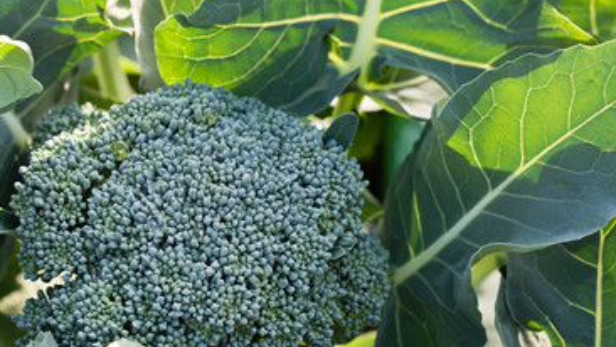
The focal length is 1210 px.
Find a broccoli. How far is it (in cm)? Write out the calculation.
Position in the image: (194, 234)
Endpoints: (12, 208), (386, 261)
Size in pixels = √((386 - 12)² + (261 - 208)²) = 378 px
Actual size ≈ 13.8 cm
Distance from the camera = focal length · actual size / size in pixels = 1210 · 13.8 / 378 = 44.2 cm
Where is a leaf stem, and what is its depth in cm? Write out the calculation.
Position in the image: (111, 74)
Endpoints: (103, 46), (122, 101)
Size in pixels = √((122 - 103)² + (101 - 46)²) = 58 px
Actual size ≈ 2.7 cm
Distance from the camera = focal length · actual size / size in pixels = 1210 · 2.7 / 58 = 56.3 cm
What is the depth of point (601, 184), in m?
0.43
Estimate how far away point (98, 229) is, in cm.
43.9
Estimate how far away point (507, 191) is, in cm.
44.9
